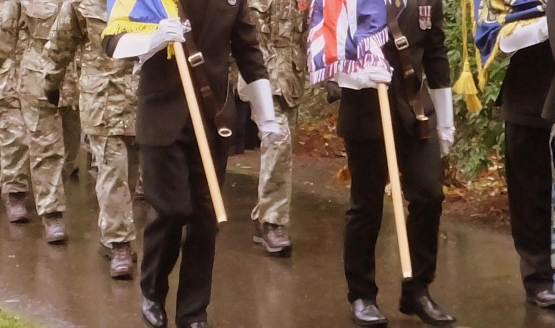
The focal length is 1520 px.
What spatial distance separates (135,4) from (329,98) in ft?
3.82

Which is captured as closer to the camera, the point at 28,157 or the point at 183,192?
the point at 183,192

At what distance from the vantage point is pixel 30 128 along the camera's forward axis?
10.2 metres

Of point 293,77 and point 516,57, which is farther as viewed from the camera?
point 293,77

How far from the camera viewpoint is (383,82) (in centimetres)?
736

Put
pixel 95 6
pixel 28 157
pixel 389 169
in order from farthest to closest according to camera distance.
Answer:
pixel 28 157 → pixel 95 6 → pixel 389 169

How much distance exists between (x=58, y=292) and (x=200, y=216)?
4.71 ft

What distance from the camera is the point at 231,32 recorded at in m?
7.92

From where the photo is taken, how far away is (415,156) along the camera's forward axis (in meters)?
7.73

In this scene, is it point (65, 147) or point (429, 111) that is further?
point (65, 147)

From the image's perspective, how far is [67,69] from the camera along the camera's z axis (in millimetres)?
10309

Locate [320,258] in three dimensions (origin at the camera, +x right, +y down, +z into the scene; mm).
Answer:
(269, 587, 9598)

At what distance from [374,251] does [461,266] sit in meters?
0.91

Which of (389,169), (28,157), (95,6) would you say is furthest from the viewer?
(28,157)

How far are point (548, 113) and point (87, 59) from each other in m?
3.74

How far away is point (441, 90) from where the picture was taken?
7.80 metres

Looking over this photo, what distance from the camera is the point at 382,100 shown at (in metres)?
7.40

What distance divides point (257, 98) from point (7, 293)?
2.02 metres

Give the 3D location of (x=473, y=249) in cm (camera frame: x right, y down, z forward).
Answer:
(123, 54, 967)

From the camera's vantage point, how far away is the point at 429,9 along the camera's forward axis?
7.78m

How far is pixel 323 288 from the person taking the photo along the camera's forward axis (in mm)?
8799

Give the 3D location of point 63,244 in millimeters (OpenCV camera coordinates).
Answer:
(-1415, 530, 10043)

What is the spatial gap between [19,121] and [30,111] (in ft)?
2.11
